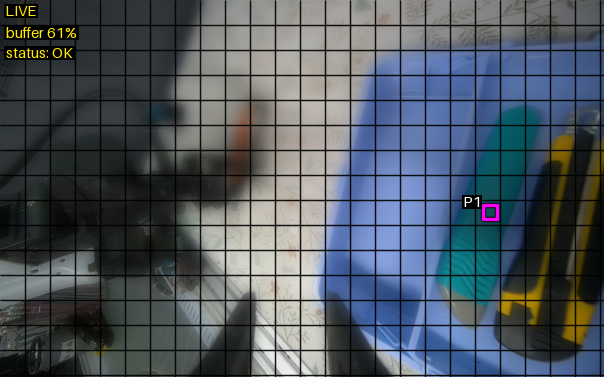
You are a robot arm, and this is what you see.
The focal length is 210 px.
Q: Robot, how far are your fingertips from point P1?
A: approx. 165 mm
